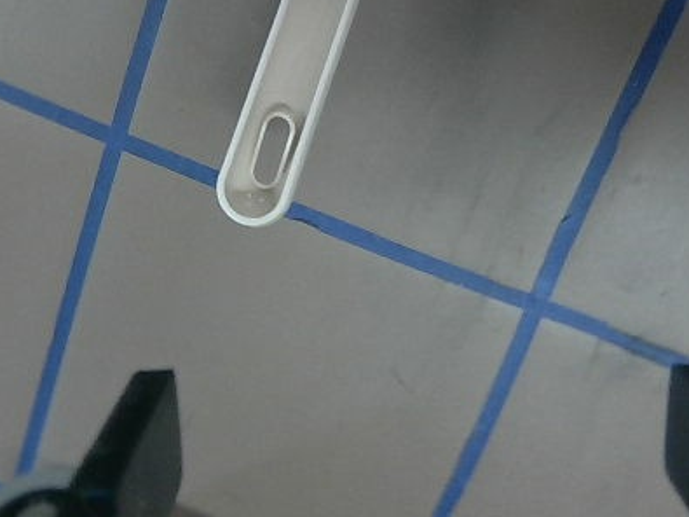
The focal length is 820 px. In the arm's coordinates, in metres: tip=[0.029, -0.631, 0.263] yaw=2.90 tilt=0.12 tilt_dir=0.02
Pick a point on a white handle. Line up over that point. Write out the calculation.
White handle: pixel (304, 14)
Going straight down, the gripper lands at: (457, 134)
Gap right in the image ~ -0.061 m
Gap up in the image ~ 0.062 m
Image right, in the arm's axes = (cos(yaw), sin(yaw)) = (cos(2.90), sin(2.90)) = (-0.971, 0.239)
Image up, in the arm's axes = (-sin(yaw), cos(yaw)) = (-0.239, -0.971)
Move = gap right * image right + gap up * image up = -0.061 * (-0.971, 0.239) + 0.062 * (-0.239, -0.971) = (0.044, -0.075) m
New position = tip + move = (0.029, -0.631) + (0.044, -0.075) = (0.073, -0.706) m
Distance to move = sqrt(0.044**2 + (-0.075)**2) = 0.087 m
Lined up to begin with (within 0.02 m)? 0.087 >= 0.02, so no
